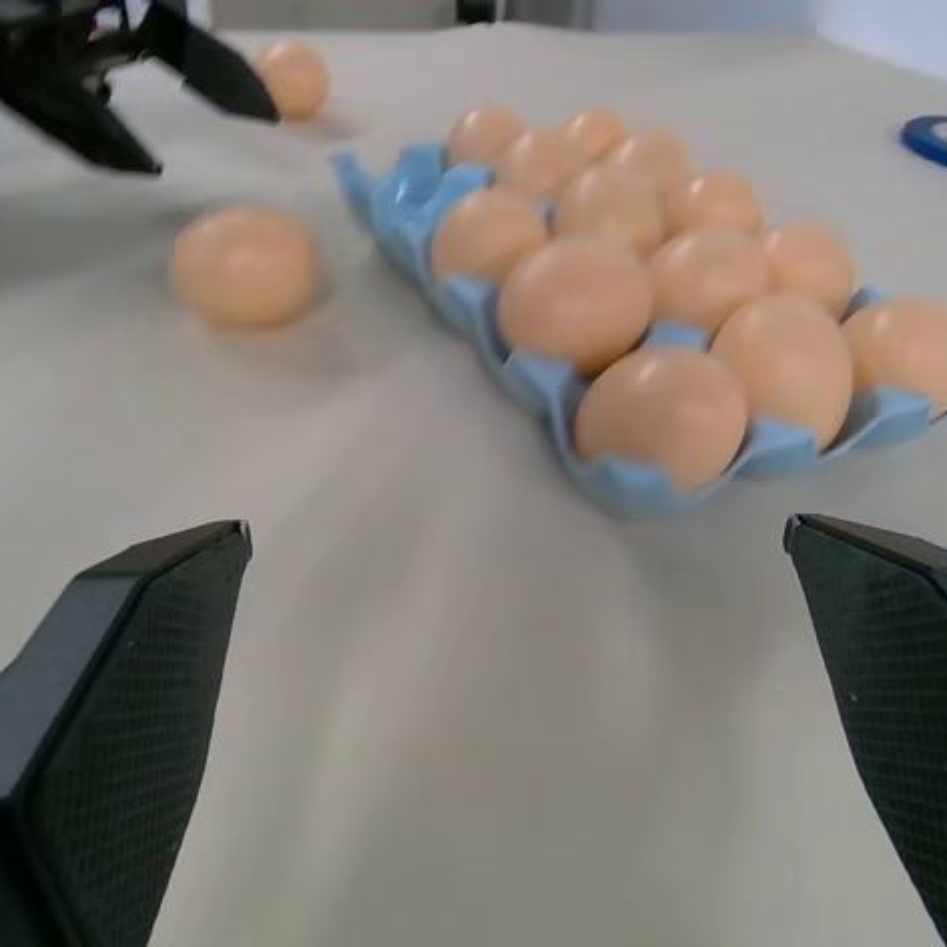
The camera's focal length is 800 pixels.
What does the egg near (667, 410) measure across in inches? Tell me briefly.
I'd put it at 1.6 in.
how far away is the egg near (667, 410) from the camera in this shot
Use inches. Tell me briefly.
It's about 7.5 in away.
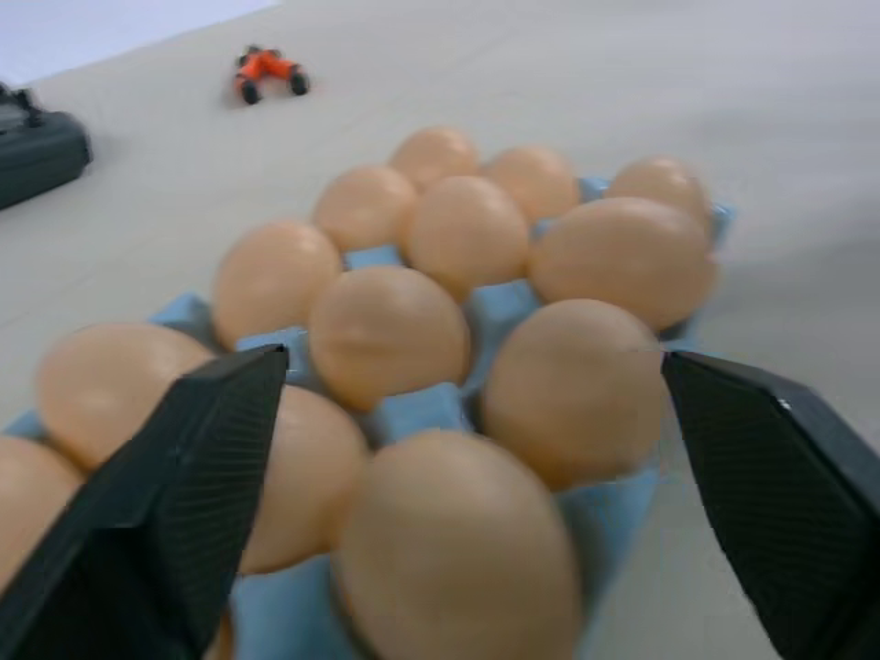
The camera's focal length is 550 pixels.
how far away is the egg near (272, 274) from the camera in this shot
Use inches. Tell me briefly.
It's about 5.9 in away.
